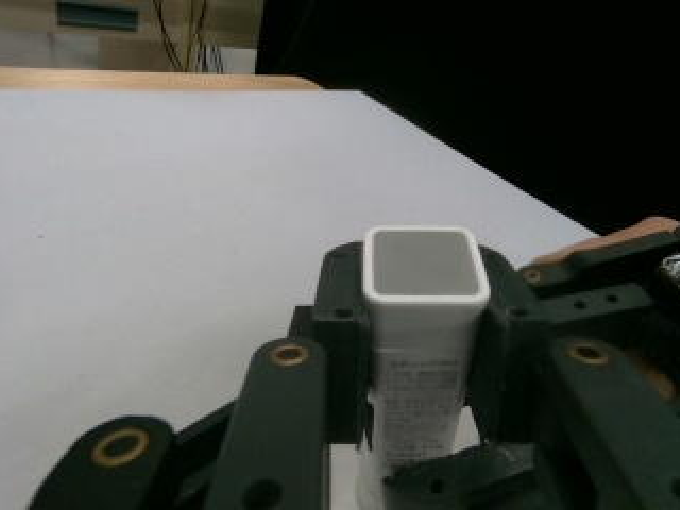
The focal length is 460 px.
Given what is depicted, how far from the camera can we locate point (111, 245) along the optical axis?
0.809ft

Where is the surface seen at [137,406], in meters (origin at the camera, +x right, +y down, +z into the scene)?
(-0.078, 0.058, 0.180)

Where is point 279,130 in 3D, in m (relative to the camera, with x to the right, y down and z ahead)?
(-0.055, -0.114, 0.427)

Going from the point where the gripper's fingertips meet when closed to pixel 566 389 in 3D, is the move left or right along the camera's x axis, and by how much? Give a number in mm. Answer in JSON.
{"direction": "right", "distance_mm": 17}

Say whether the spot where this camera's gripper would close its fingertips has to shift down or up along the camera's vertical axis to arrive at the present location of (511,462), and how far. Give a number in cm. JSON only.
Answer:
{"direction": "down", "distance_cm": 3.6}

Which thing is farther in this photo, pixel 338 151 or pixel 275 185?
pixel 338 151

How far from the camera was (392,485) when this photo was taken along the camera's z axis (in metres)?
0.101

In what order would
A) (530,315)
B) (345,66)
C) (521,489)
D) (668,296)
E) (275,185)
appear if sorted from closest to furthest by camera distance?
1. (530,315)
2. (521,489)
3. (668,296)
4. (275,185)
5. (345,66)

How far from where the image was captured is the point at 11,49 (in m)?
1.804

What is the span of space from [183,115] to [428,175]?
226mm

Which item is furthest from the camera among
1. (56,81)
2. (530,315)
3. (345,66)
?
(345,66)

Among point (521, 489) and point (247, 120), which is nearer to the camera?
point (521, 489)

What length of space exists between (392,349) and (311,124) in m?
0.404

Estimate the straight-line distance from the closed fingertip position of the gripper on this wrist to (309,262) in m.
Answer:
0.172

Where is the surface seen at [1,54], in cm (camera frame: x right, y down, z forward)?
(-124.2, -73.8, 174.1)

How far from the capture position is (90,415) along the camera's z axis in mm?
172

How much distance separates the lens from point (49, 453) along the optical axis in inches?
6.24

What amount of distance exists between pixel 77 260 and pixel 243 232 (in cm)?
9.1

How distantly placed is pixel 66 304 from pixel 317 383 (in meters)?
0.186

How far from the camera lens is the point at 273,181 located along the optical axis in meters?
0.348

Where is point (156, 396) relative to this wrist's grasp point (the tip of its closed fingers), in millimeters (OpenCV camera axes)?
(-88, 48, 73)

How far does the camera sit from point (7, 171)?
270 millimetres

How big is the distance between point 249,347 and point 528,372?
161 millimetres

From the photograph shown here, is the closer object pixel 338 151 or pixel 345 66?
pixel 338 151

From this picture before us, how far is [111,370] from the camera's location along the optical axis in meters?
0.189

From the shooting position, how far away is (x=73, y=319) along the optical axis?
0.666ft

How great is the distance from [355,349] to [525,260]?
1.037 feet
